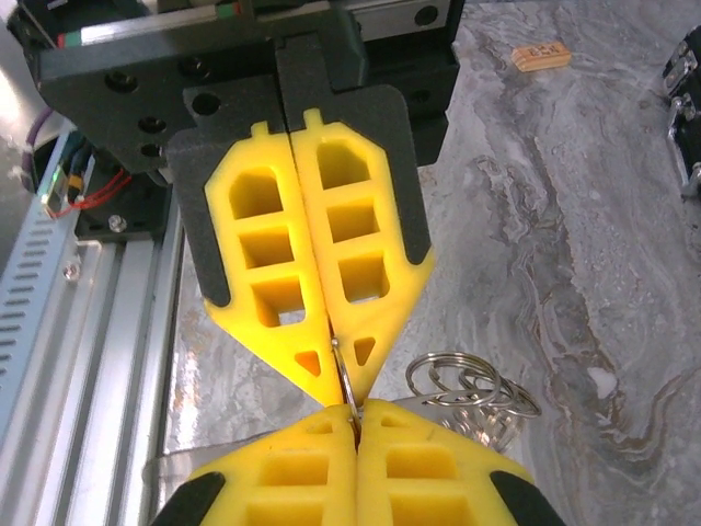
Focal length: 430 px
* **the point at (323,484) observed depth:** 6.4 centimeters
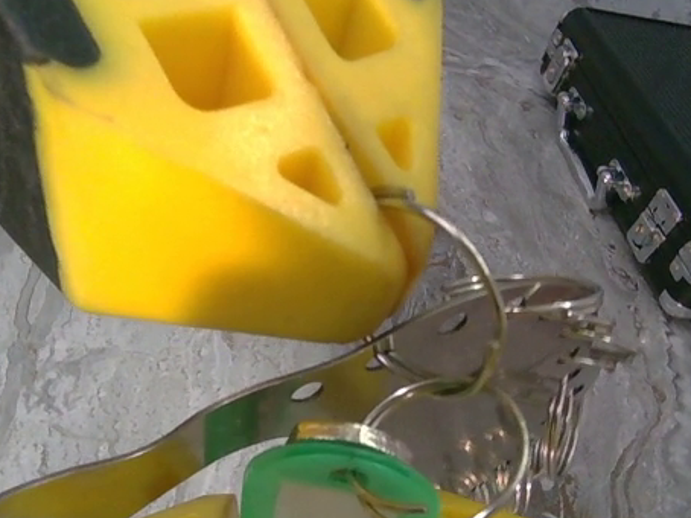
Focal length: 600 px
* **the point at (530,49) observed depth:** 61.0 centimeters
